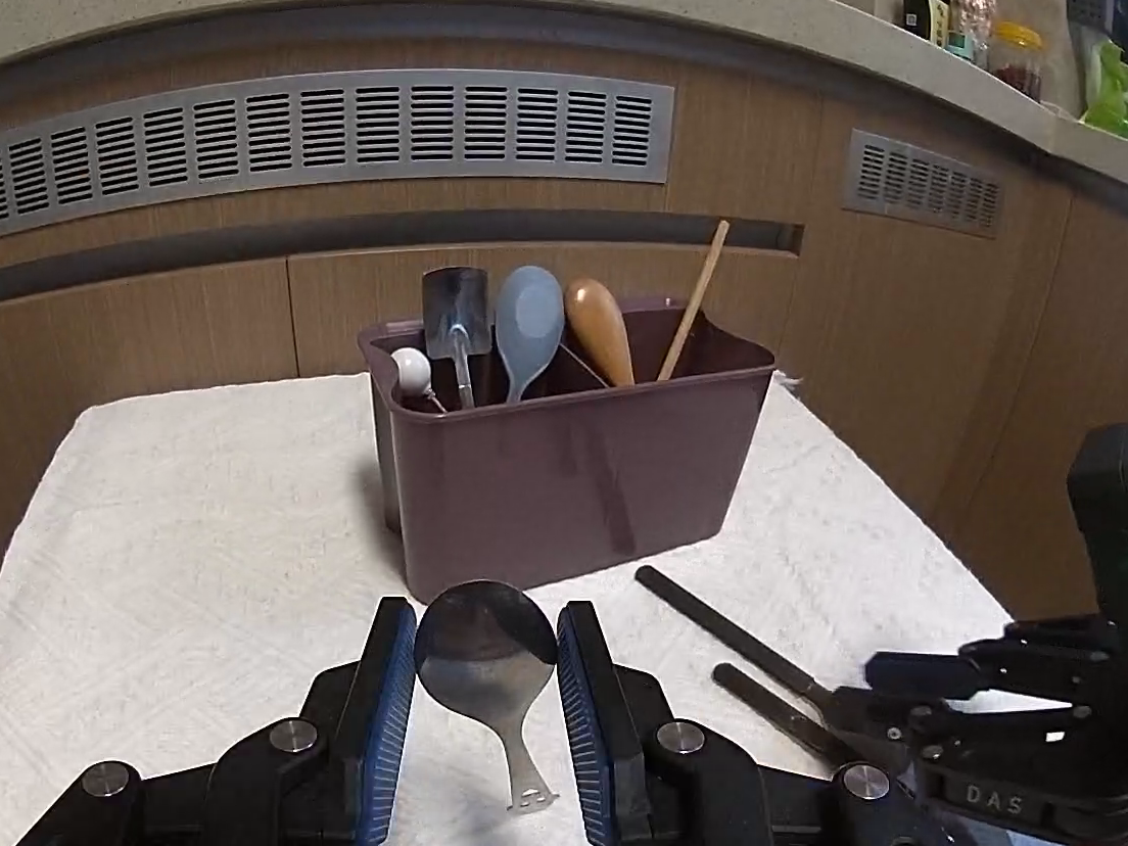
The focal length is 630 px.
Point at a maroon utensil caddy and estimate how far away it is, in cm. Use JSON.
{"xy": [584, 475], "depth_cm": 26.5}
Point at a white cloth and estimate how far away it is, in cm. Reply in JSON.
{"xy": [204, 550], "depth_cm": 30.5}
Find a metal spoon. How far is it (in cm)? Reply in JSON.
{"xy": [482, 651], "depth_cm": 12.5}
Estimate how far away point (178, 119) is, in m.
0.35
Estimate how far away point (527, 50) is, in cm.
37.6
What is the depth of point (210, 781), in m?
0.07
